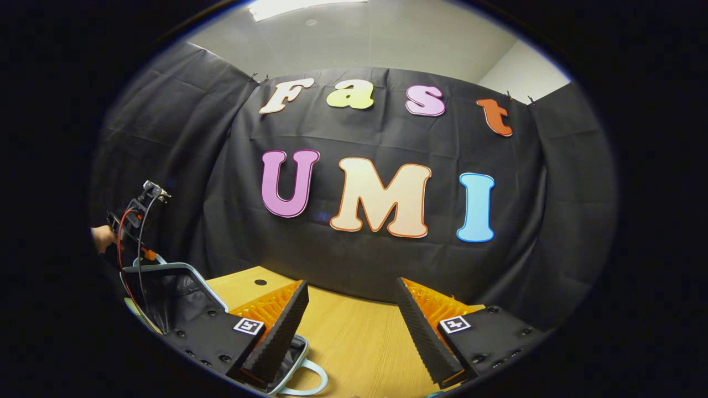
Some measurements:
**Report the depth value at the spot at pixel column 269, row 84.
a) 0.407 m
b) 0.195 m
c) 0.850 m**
c

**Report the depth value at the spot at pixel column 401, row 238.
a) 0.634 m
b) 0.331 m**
a

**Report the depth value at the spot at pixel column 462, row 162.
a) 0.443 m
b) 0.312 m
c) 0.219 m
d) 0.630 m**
d

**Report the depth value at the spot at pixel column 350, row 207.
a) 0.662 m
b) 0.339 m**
a

